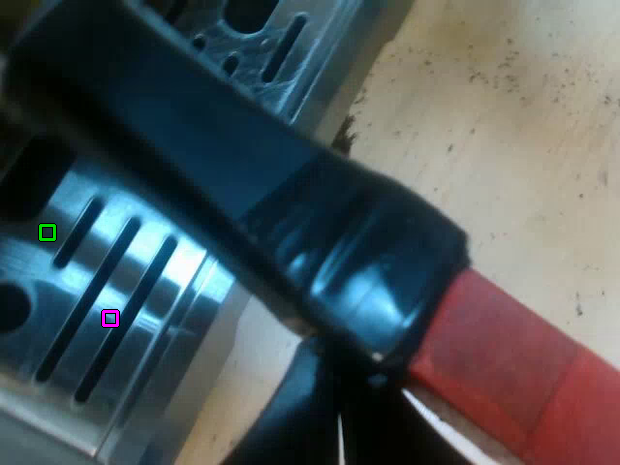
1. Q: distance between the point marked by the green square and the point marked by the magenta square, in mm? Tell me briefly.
I'd say 41 millimetres.
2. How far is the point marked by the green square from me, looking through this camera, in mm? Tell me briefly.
The camera is 221 millimetres from the point marked by the green square.
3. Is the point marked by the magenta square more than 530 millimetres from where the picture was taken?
no
